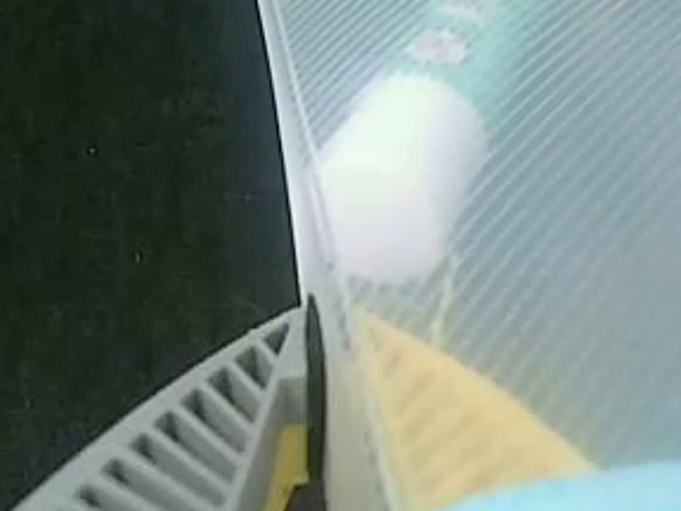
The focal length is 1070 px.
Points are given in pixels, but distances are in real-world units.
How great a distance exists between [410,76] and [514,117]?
22 mm

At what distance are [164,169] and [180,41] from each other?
2.8 centimetres

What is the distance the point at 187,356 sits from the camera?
232 mm

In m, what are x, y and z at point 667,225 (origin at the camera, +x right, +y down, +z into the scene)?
(0.060, -0.005, 0.195)

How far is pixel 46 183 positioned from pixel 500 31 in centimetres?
9.9

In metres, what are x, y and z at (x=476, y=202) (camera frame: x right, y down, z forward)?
(0.025, -0.010, 0.200)

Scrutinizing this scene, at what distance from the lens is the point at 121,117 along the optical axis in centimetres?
23.2

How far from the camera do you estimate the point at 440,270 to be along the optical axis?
195 millimetres

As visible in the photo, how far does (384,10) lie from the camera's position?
21.8cm

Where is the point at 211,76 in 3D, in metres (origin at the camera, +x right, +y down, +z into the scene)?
(-0.028, -0.039, 0.234)

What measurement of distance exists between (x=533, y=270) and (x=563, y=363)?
0.020m

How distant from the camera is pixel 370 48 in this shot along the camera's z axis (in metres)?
0.212

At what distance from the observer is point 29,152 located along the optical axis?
23.1cm

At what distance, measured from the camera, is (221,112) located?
234mm

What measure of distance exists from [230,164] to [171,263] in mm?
24

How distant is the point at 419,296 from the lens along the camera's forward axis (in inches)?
7.59

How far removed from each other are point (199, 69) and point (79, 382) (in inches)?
2.76

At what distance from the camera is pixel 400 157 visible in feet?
0.661
